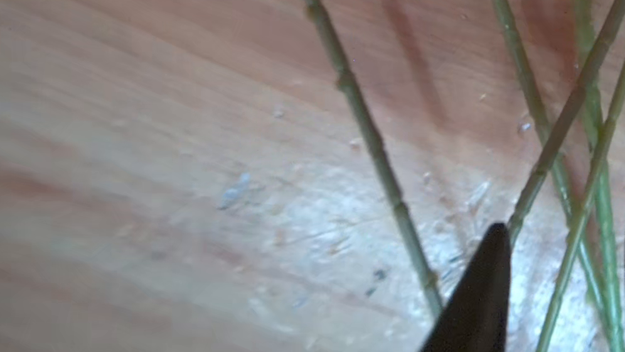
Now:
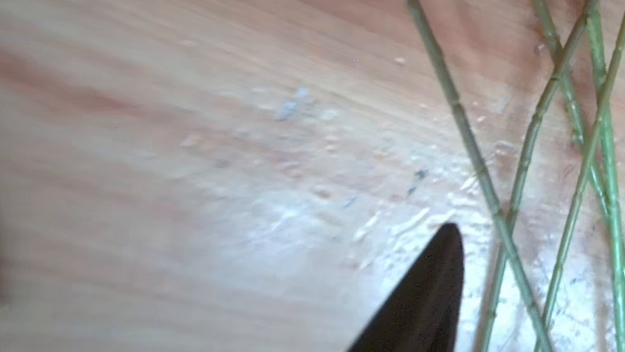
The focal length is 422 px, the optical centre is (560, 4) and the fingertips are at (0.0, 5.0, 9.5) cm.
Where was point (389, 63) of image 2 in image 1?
[342, 145]
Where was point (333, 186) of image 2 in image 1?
[281, 284]
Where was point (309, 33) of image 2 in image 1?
[251, 111]
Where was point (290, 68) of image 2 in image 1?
[231, 151]
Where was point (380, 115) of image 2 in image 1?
[333, 204]
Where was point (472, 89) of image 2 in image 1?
[440, 177]
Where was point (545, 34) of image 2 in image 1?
[531, 112]
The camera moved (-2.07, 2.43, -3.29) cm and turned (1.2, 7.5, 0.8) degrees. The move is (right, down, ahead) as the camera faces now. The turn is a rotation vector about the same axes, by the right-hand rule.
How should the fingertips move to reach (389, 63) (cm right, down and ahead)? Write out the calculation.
Match in image 1: (342, 145)
Lens distortion: small
Corrected for the turn = (342, 145) rotated by (-1.2, -7.5, -0.8) degrees = (267, 171)
Parallax in x = 267 - 389 = -122 px
Pixels from centre = 267 - 560 = -293 px
Depth = (focal length * move right - pixels from centre * move ahead) / parallax = (422 * (-2.07) - (-293) * (-3.29)) / (-122) = (-873.54 - 963.97) / (-122) = -1837.51 / (-122) = 15.1 cm
Right of the camera = (x - centre x) * depth / focal length = (389 - 560) * 15.1 / 422 = -6.1 cm
Down from the camera = (y - centre y) * depth / focal length = (63 - 4) * 15.1 / 422 = 2.1 cm
From the fingertips = (right, down, depth) - fingertips = (-6.1, 2.1, 15.1) - (0.0, 5.0, 9.5) = (-6.1, -2.9, 5.6) cm
Would closing now pinch that exact spot? no
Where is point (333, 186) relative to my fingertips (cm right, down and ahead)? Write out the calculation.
Match in image 1: (281, 284)
Lens distortion: small
Corrected for the turn = (281, 284) rotated by (-1.2, -7.5, -0.8) degrees = (193, 332)
Parallax in y = 332 - 186 = 146 px
Pixels from centre = 332 - 4 = 328 px
Depth = (focal length * move down - pixels from centre * move ahead) / parallax = (422 * 2.43 - 328 * (-3.29)) / 146 = (1025.46 - (-1079.12)) / 146 = 2104.58 / 146 = 14.4 cm
Right of the camera ~ -7.7 cm
Down from the camera ~ 5.9 cm
From the fingertips = (right, down, depth) - fingertips = (-7.7, 5.9, 14.4) - (0.0, 5.0, 9.5) = (-7.7, 0.9, 4.9) cm
Would closing now pinch that exact spot? no
